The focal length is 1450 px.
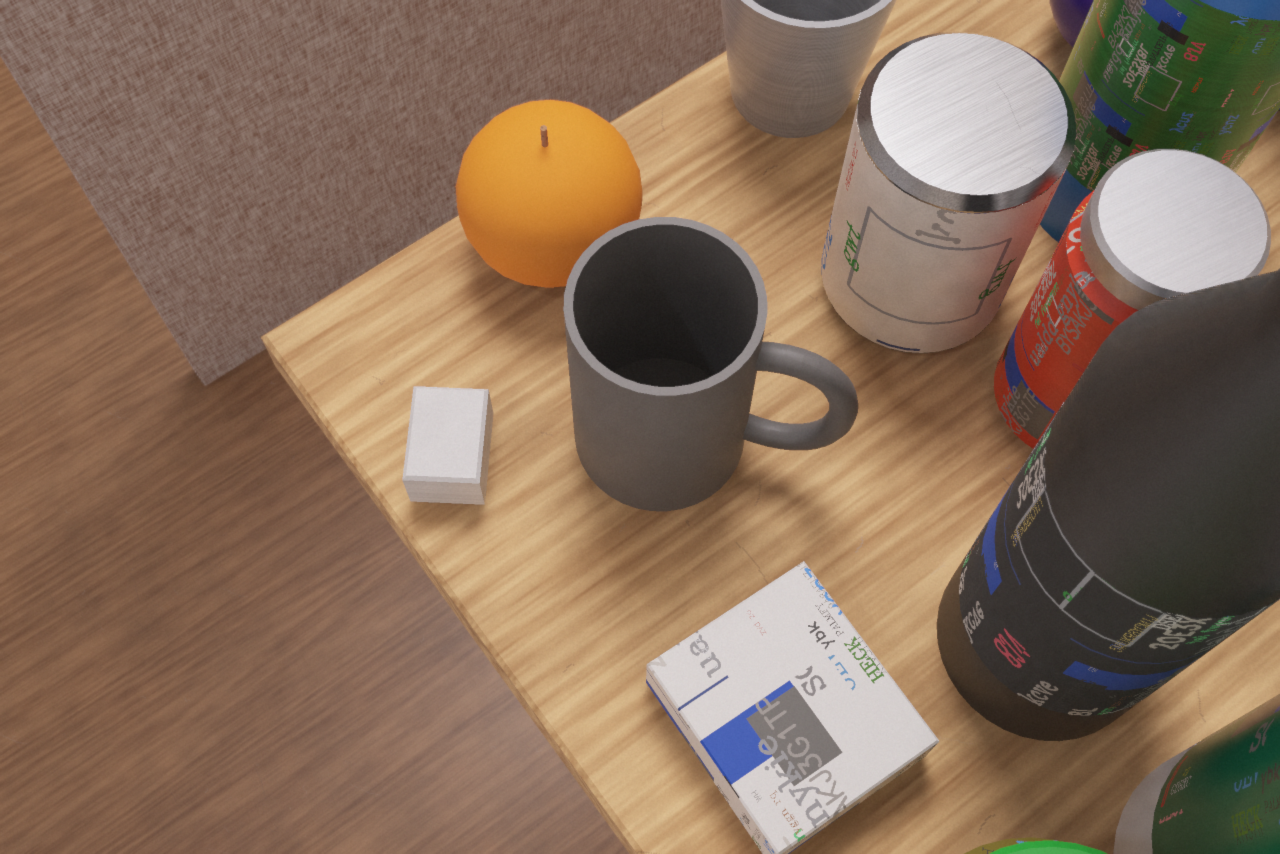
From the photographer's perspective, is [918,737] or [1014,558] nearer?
[1014,558]

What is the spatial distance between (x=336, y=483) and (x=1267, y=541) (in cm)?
96.8

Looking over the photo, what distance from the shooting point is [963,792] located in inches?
19.79

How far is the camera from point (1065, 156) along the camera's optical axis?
48.2cm

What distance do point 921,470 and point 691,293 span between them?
0.379 feet

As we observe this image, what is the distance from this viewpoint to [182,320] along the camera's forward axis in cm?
115.8

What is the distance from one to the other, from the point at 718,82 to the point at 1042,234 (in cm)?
15.2

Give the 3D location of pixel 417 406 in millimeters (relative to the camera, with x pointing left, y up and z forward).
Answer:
(82, 8, 535)

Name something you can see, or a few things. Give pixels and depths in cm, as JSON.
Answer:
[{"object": "box", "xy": [789, 711], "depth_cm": 48.7}, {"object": "block", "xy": [448, 445], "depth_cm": 52.9}]

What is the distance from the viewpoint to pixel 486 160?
1.759ft

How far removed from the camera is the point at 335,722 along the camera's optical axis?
1.133 metres

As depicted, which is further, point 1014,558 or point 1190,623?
point 1014,558

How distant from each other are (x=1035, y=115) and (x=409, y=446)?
24.8cm

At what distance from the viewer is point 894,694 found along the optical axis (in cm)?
49.0

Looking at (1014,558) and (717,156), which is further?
(717,156)

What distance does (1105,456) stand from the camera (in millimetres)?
348

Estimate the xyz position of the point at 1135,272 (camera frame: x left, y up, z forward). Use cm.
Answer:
(-15.1, 4.7, 44.0)

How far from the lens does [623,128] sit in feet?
2.021
